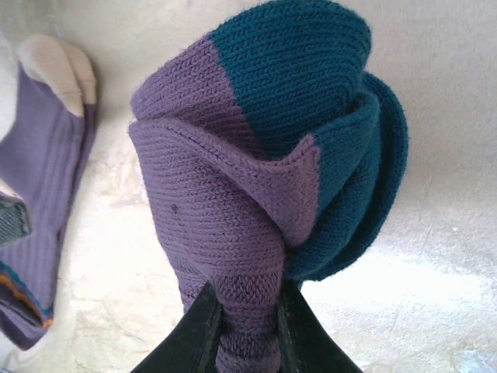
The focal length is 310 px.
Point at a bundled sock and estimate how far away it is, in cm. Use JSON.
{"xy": [269, 143], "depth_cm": 7.0}
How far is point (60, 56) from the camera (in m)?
0.19
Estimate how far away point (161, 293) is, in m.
0.22
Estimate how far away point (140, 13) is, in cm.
17.6
